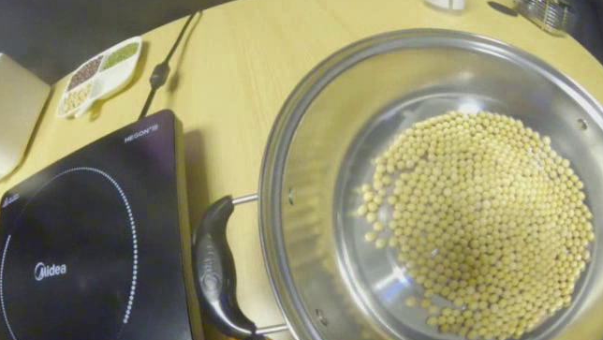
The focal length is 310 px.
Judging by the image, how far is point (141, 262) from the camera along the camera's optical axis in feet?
0.529

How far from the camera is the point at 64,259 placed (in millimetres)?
167

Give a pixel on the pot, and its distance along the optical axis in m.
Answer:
[458,226], 0.189 m

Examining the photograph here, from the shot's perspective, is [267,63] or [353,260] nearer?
[353,260]

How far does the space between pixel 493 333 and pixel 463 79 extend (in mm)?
213

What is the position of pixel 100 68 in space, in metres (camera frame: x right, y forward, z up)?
(-0.307, 0.380, 0.203)

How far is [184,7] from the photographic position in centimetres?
42.6

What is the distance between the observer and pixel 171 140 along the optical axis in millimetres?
211

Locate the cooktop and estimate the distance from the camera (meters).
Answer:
(83,268), 0.162 meters

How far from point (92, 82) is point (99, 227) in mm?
324

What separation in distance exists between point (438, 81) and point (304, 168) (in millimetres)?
142

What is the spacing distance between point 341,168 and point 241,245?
0.321 feet

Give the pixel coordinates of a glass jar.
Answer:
(540, 6)

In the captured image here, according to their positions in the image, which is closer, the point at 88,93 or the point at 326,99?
the point at 326,99

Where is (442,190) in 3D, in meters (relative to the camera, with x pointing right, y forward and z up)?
(0.104, 0.204, -0.013)

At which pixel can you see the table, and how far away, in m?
(233, 62), 0.330 m

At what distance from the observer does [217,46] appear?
1.179ft

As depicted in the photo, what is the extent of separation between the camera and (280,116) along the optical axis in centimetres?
17.8

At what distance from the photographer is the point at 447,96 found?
0.223 metres

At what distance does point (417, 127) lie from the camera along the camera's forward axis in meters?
0.228
